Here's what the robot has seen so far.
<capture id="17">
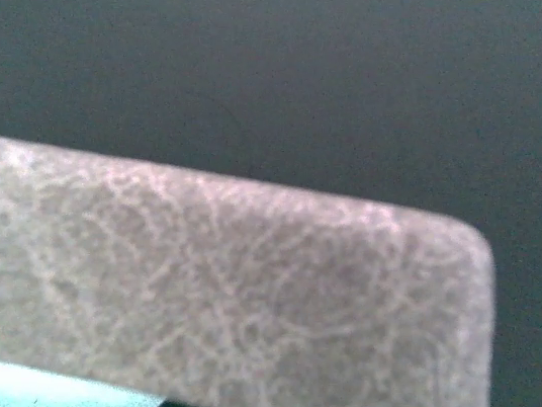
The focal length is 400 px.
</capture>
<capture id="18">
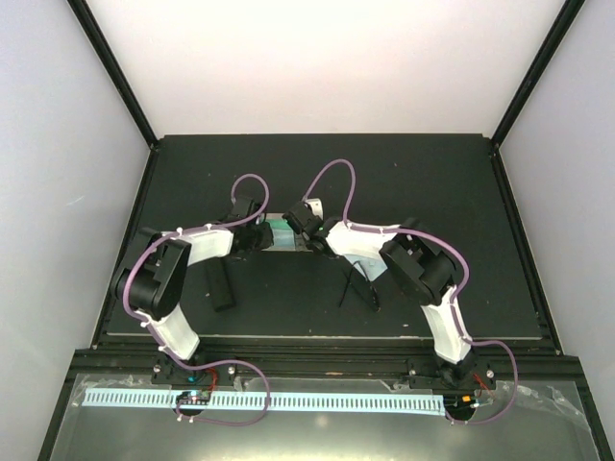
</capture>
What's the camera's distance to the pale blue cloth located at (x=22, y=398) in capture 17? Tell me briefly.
10.3 centimeters from the camera.
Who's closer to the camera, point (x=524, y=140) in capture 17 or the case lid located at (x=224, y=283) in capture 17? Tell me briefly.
Should be the case lid located at (x=224, y=283) in capture 17.
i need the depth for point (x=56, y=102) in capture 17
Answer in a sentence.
It's about 11.8 centimeters away.
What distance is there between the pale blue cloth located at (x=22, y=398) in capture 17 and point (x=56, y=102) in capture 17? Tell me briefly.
Around 8.4 centimeters.
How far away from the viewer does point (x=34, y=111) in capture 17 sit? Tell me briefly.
Approximately 11.8 centimeters.
